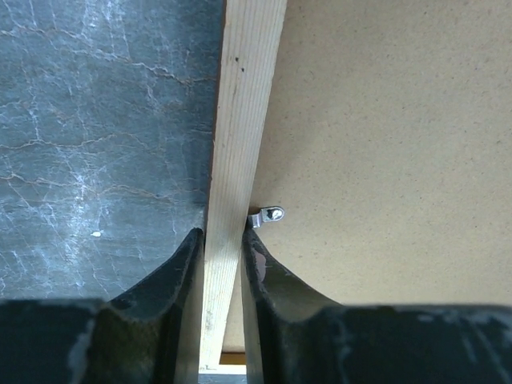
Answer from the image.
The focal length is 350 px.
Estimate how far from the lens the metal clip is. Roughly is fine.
14 cm.
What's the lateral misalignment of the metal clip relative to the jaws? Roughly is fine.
2 cm to the right.
